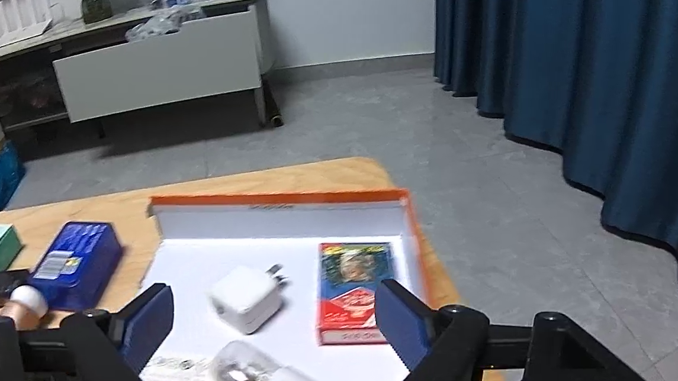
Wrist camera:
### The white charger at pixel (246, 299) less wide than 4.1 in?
yep

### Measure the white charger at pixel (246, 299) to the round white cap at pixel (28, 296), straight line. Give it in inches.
Measured point to point, the white charger at pixel (246, 299) and the round white cap at pixel (28, 296) are 7.2 in apart.

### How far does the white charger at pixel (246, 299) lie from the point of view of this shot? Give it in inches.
Along the camera's viewing axis, the white charger at pixel (246, 299) is 11.6 in out.

